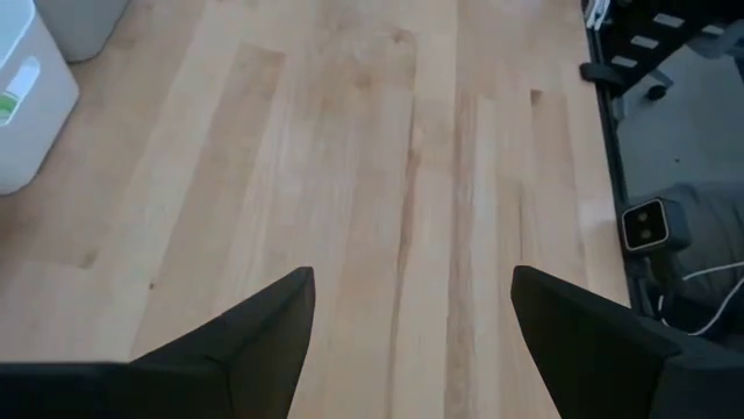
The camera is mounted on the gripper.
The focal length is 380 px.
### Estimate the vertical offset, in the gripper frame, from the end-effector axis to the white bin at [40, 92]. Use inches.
up: 1.8 in

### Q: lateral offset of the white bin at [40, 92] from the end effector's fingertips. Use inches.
left: 10.3 in

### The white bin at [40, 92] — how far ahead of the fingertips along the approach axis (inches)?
7.7 in

